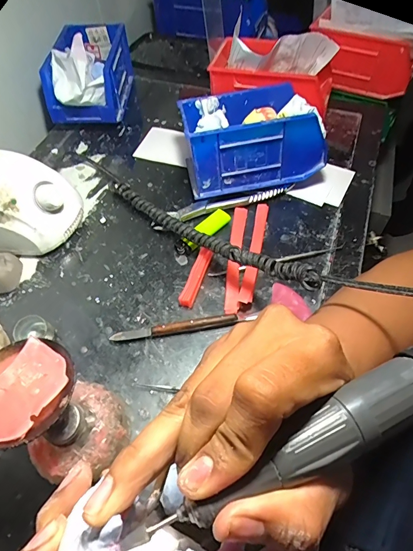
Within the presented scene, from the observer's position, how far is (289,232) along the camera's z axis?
1.449 feet

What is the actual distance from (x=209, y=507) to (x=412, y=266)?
29.5cm

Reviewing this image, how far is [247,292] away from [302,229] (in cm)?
12.2

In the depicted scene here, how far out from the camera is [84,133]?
566 millimetres

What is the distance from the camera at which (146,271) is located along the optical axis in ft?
1.374

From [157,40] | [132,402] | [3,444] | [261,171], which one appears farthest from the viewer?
[157,40]

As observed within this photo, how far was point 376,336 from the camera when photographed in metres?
0.267

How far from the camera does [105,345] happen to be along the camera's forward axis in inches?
14.58

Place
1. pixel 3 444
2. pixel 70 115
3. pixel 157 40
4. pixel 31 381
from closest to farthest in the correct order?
pixel 3 444
pixel 31 381
pixel 70 115
pixel 157 40

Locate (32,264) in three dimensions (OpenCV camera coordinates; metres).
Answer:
(-0.208, -0.014, 0.431)

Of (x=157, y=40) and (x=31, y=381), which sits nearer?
(x=31, y=381)

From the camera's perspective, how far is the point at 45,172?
42.5 cm

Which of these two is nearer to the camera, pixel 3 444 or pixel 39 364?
pixel 3 444

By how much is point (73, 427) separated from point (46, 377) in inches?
1.77

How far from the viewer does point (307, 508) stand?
13.7cm

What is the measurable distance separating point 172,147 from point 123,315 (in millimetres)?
284

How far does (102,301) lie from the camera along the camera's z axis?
399 millimetres

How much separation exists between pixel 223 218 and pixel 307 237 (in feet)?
0.345

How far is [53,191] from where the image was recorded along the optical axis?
42.2 centimetres

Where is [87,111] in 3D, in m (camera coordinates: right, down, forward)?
(-0.175, -0.242, 0.534)

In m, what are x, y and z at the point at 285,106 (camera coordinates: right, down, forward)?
(0.104, -0.221, 0.474)

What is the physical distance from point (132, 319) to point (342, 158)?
1.225 feet

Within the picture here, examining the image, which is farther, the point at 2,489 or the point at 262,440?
the point at 2,489
